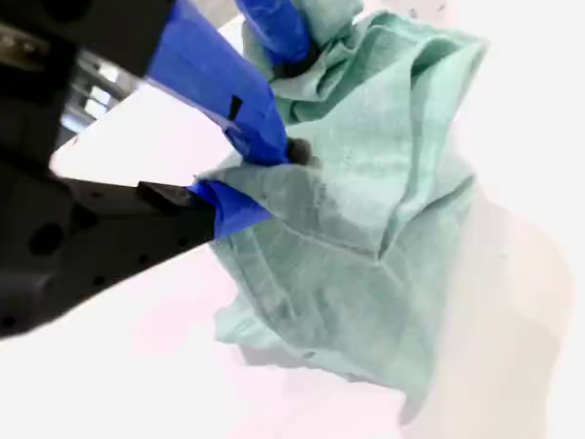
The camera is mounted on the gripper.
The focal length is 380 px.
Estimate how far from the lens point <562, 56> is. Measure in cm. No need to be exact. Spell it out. sixteen centimetres
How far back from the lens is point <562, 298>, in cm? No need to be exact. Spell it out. thirteen centimetres
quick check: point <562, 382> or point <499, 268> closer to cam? point <562, 382>
